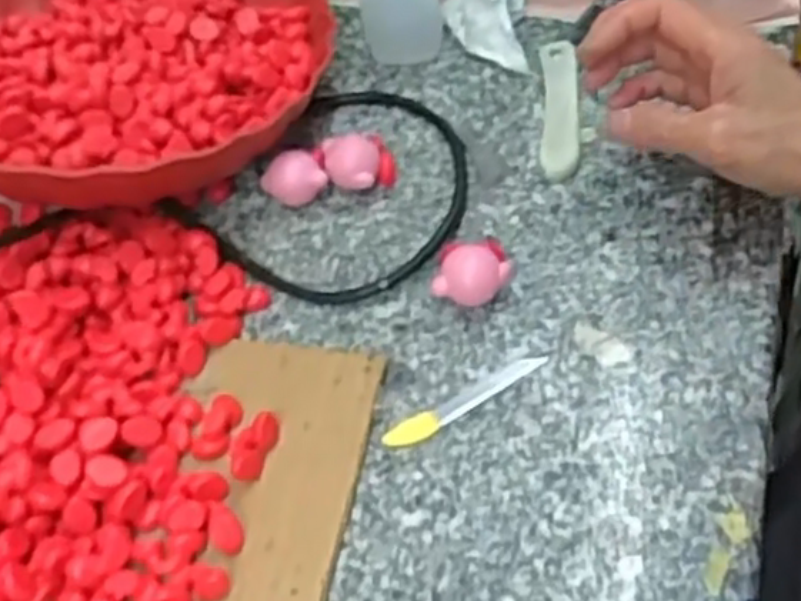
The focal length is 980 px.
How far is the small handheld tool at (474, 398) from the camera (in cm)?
45.2
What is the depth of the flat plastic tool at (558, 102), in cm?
54.5
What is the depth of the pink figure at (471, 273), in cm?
47.9
